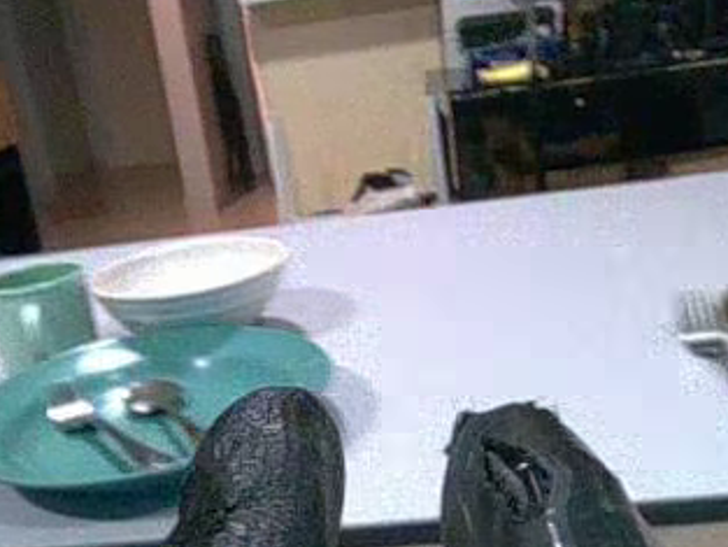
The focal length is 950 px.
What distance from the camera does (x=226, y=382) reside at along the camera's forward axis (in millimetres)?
597

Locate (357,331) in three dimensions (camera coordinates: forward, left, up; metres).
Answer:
(0.694, 0.005, -0.043)

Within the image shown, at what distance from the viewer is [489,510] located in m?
0.078

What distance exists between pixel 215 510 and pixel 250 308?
2.000ft

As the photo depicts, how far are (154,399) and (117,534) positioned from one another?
0.481 feet

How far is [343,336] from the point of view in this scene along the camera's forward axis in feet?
2.268

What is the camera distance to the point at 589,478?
78mm

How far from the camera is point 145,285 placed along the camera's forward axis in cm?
74.9

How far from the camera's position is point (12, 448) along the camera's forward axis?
0.543 m

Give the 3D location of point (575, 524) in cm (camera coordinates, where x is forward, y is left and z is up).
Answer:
(7.1, -1.6, -1.9)

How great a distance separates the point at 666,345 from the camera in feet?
1.976

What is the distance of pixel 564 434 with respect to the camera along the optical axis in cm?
8.7

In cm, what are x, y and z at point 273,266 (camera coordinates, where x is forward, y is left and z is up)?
(68.1, 6.5, 0.4)

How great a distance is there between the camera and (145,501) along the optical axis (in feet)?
1.556
